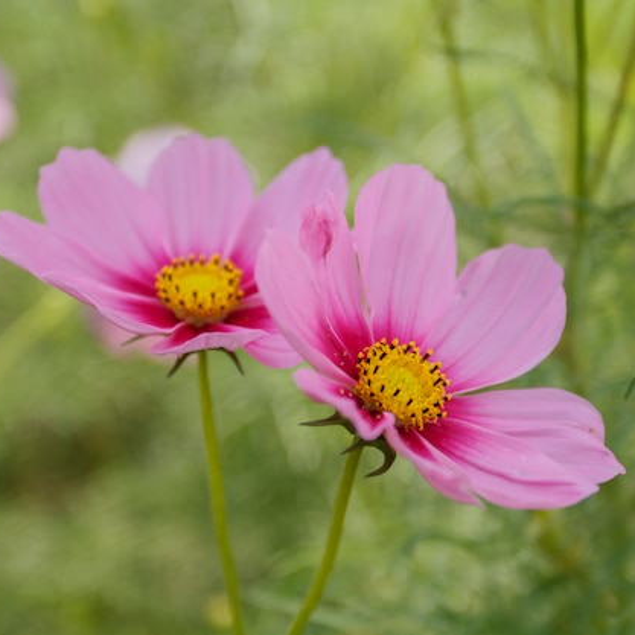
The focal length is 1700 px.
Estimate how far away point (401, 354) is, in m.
0.276
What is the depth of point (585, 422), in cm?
26.7
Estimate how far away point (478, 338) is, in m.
0.285
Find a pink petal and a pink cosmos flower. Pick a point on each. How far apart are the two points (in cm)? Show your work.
Pink petal: at (513, 449), depth ≈ 26.5 cm
Pink cosmos flower: at (436, 346), depth ≈ 29.0 cm
Offset in the image plane ≈ 1.9 cm
Depth offset = 29.0 - 26.5 = 2.5 cm
Straight-line distance = √(offset in the image plane² + depth offset²) = √(1.9² + 2.5²) = 3.1 cm
